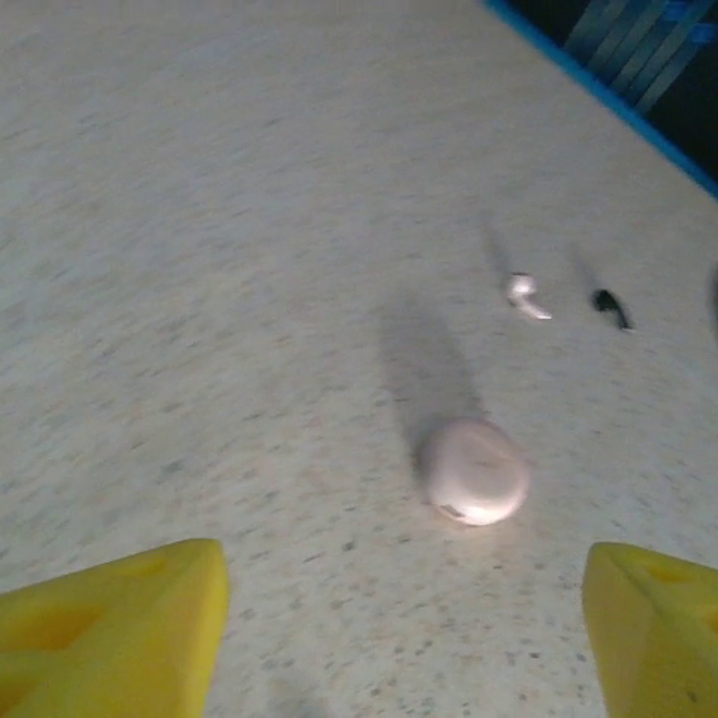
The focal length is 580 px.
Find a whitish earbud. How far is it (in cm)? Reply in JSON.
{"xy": [522, 295], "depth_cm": 35.4}
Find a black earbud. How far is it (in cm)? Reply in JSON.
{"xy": [612, 308], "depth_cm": 38.5}
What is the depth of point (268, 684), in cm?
19.2
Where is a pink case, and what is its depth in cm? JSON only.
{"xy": [473, 471], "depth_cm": 24.8}
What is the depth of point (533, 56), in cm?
61.3
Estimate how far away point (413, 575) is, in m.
0.233
